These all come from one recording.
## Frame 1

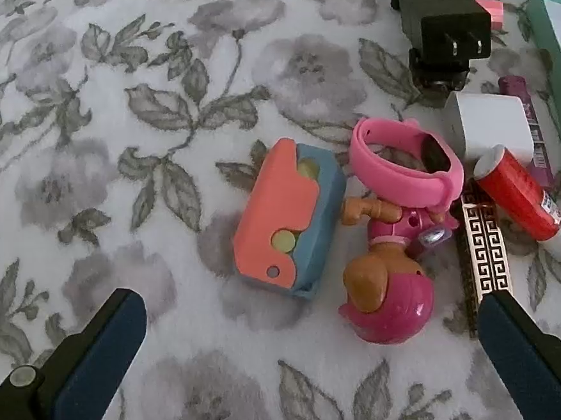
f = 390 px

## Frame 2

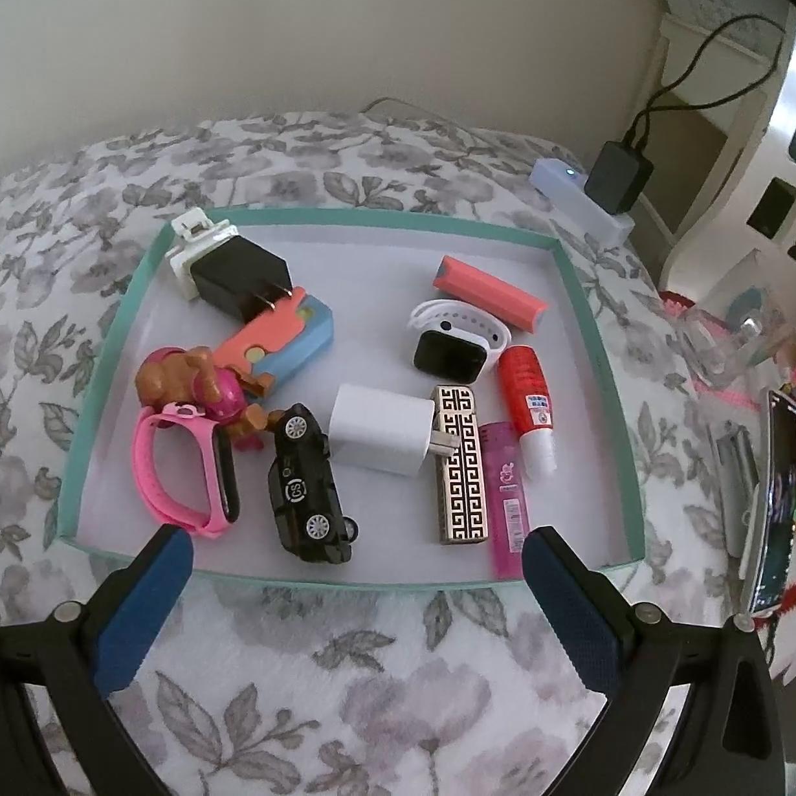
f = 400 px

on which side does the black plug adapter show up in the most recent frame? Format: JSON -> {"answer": "left"}
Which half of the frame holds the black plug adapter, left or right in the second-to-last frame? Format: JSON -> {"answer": "right"}
